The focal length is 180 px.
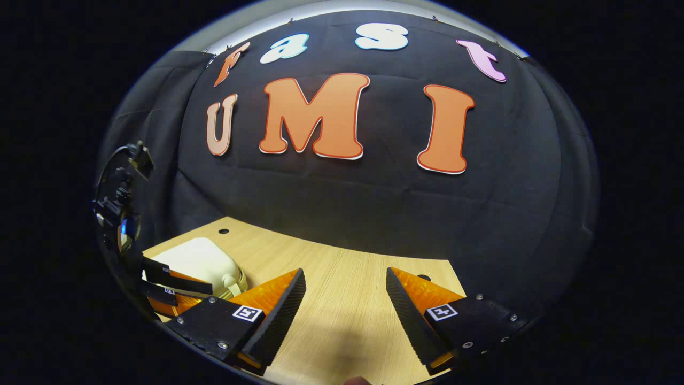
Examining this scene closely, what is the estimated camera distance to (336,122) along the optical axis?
1.446 ft

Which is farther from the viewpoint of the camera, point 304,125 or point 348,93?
point 304,125

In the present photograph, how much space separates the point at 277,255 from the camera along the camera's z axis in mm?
547

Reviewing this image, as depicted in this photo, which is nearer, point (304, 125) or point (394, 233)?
point (304, 125)

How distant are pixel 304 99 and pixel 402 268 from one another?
703 millimetres

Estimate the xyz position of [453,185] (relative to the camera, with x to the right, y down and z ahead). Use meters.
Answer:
(0.321, -0.039, 0.436)

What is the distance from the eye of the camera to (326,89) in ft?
1.34

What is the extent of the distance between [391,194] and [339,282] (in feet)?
1.10

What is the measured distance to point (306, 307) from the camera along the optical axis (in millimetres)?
344

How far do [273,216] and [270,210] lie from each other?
3.0 cm

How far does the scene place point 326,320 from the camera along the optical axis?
0.31 meters

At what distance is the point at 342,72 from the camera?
0.38 meters

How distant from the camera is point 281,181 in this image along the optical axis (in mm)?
567

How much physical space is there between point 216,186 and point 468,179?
1033mm

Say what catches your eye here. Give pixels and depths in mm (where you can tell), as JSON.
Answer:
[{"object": "table", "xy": [320, 256], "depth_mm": 576}, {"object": "suitcase", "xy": [197, 262]}]

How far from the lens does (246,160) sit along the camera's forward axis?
0.57 meters

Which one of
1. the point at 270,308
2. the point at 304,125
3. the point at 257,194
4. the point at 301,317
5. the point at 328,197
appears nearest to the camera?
the point at 270,308

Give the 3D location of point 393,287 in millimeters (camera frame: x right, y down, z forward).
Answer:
(40, 85, 121)
